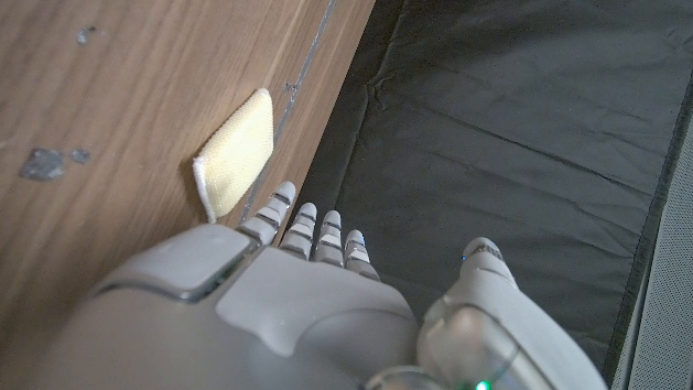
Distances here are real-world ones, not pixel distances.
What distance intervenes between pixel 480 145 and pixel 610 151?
0.335m

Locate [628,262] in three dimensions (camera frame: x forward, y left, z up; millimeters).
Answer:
(589, -705, -157)

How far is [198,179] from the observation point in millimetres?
184

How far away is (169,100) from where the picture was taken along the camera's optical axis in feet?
0.490

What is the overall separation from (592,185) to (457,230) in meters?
0.358

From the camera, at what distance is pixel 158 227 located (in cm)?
17.7

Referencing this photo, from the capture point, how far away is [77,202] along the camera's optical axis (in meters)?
0.119

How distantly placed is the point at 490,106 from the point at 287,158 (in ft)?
1.688

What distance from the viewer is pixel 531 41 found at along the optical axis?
614 mm

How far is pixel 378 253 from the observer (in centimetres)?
57.3

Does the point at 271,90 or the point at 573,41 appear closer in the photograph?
the point at 271,90

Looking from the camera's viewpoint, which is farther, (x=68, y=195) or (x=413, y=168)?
(x=413, y=168)

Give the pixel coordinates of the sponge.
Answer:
(235,166)

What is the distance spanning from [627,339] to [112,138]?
0.991 m

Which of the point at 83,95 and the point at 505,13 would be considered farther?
the point at 505,13

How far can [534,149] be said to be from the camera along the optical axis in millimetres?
596

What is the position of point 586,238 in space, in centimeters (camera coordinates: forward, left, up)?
(58.9, -59.6, -10.0)

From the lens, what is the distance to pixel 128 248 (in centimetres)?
15.8
